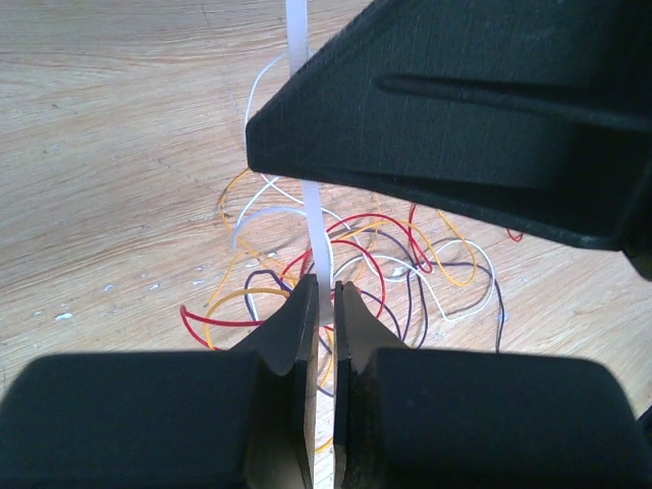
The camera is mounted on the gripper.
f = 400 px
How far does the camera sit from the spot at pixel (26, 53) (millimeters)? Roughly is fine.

248 mm.

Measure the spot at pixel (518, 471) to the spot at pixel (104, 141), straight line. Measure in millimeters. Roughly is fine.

290 mm.

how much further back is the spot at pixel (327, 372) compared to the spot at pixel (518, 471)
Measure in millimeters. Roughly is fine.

263 mm.

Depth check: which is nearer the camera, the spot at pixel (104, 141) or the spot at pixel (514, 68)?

The spot at pixel (514, 68).

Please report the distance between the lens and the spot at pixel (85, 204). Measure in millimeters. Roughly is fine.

248 mm.

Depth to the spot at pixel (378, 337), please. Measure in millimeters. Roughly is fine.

89 mm.

